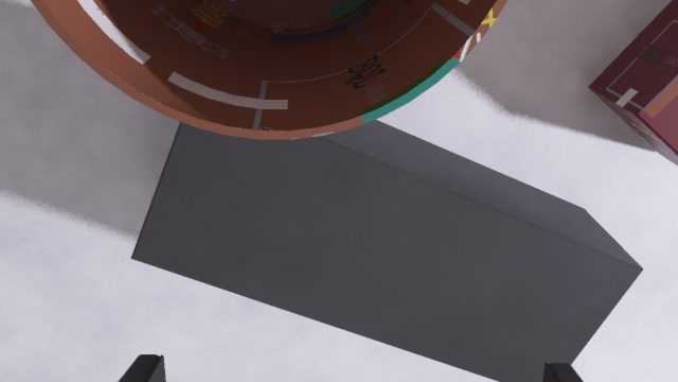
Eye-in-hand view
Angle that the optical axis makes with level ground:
65 deg
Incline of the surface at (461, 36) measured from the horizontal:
89 deg
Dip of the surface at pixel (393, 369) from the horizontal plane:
0 deg
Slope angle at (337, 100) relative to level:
89 deg
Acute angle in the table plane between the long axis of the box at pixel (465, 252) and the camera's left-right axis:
25 deg
